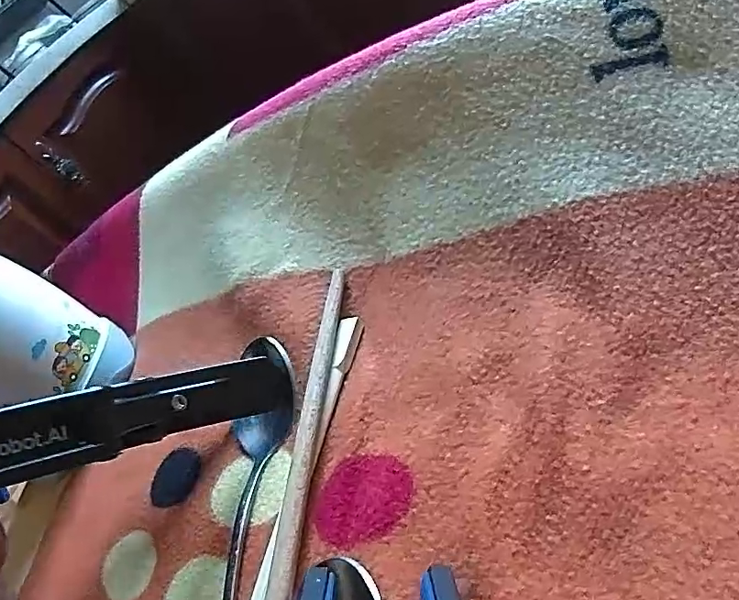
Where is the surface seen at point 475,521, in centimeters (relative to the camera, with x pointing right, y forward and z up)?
(2.5, 12.1, -5.0)

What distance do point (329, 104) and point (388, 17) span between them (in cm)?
77.8

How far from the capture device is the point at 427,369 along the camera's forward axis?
16.2cm

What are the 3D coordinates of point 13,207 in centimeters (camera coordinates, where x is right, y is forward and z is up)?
(-59.4, 82.4, 19.5)

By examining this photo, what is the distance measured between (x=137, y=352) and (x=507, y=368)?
0.801 ft

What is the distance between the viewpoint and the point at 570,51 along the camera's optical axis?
0.161 metres

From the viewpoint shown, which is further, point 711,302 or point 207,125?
point 207,125

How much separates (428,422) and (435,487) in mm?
20

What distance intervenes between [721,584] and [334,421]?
0.120 m

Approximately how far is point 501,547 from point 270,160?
0.199 metres

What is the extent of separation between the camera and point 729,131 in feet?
0.416

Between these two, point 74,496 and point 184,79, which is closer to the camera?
point 74,496

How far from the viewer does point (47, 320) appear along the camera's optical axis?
0.278m

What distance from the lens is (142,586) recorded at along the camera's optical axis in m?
0.179

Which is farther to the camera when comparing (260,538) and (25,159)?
(25,159)

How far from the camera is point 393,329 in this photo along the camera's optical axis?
183 millimetres

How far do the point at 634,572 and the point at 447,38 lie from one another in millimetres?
182

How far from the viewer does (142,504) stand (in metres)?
0.214

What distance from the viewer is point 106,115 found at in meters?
0.974

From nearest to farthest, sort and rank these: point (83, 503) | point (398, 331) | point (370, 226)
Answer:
point (398, 331) → point (370, 226) → point (83, 503)

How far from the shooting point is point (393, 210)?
20.7 cm

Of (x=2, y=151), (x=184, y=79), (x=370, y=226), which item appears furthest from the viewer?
(x=184, y=79)

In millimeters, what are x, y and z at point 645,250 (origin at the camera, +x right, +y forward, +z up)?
(71, 135, 16)
